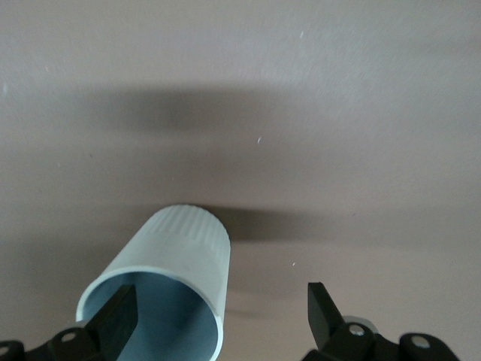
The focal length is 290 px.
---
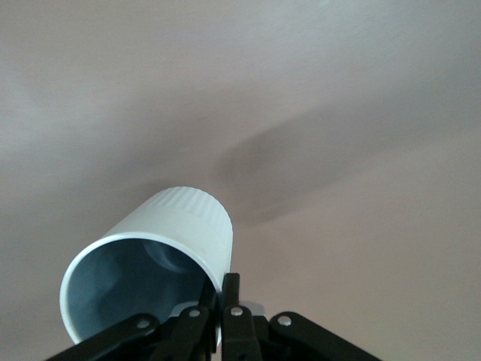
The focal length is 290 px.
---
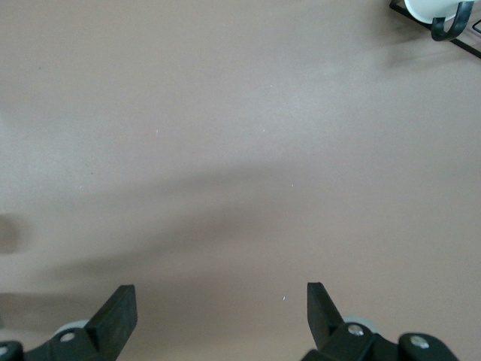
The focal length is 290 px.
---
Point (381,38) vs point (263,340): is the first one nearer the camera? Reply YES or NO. YES
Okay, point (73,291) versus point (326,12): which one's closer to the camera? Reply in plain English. Point (326,12) is closer to the camera.
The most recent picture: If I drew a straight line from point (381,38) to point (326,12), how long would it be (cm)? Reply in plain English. Roughly 10.3 centimeters.
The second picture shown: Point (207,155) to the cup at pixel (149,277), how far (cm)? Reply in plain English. Roughly 14.3 centimeters.
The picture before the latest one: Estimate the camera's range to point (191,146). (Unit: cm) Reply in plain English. About 30.0 centimeters from the camera.
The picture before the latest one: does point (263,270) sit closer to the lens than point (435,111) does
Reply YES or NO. NO
